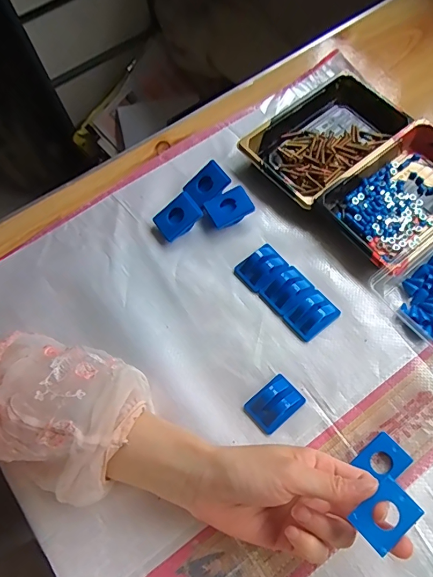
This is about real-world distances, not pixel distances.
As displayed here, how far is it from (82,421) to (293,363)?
18.2 cm

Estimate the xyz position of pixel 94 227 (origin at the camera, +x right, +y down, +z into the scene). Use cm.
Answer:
(-12.3, -5.8, 44.7)

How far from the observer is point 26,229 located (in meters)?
0.460

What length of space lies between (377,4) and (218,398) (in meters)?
0.559

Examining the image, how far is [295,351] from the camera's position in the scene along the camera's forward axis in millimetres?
365

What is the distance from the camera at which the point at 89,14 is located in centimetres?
107.6

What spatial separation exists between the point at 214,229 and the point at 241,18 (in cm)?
97.9

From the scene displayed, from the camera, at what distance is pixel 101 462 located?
0.282m

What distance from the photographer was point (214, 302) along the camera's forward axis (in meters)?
0.398

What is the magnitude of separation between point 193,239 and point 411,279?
217 millimetres

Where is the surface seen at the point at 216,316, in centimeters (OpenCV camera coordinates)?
(0.1, 2.9, 39.0)

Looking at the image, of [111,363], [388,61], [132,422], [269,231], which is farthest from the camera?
[388,61]

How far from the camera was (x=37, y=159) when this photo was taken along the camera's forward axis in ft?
4.715

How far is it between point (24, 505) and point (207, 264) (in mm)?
264

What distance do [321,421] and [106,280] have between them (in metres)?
0.242

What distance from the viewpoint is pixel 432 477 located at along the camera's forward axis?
0.301 metres

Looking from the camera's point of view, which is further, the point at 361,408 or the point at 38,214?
the point at 38,214

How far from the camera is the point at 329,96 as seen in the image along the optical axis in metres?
0.492

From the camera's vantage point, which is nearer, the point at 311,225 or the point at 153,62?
the point at 311,225

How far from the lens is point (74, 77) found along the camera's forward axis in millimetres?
1151

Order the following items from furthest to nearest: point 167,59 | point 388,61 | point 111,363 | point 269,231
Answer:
point 167,59 > point 388,61 > point 269,231 > point 111,363

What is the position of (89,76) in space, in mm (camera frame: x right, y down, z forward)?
(-316, -527, 1170)

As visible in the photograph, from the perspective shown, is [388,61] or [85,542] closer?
[85,542]
